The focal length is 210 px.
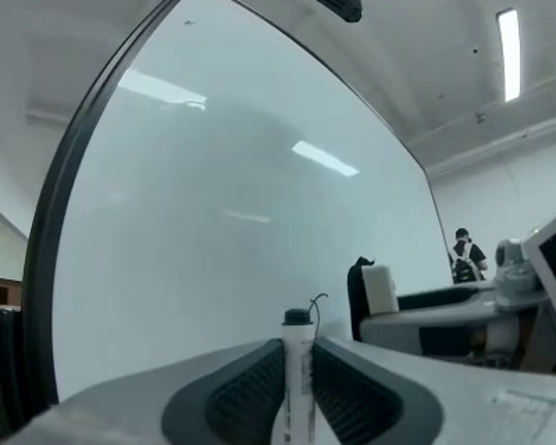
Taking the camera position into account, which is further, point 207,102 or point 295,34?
point 295,34

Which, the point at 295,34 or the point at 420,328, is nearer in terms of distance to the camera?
the point at 420,328

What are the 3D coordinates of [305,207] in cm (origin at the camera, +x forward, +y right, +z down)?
(24.4, 3.2, -1.7)

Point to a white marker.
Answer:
(296, 427)

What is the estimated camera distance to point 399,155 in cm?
66.5

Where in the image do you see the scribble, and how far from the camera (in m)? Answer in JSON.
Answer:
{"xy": [319, 303], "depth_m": 0.213}

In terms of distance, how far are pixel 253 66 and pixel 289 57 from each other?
0.140 metres

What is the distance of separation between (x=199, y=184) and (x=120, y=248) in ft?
0.261

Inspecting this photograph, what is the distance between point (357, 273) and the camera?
16.4 centimetres

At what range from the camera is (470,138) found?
97.16 inches

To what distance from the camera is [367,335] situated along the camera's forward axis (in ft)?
0.439

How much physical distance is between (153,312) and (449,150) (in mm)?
4002

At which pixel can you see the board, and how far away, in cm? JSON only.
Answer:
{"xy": [214, 246], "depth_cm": 16.3}

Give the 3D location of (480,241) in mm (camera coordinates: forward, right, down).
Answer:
(2418, 3081, 267)

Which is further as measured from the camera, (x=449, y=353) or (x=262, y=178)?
(x=262, y=178)

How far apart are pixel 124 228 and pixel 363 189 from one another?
0.358 m

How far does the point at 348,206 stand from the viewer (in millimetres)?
309

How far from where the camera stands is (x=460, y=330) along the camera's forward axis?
0.086 metres

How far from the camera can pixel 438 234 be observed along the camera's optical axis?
2.494 ft

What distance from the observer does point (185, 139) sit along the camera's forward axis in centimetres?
17.3
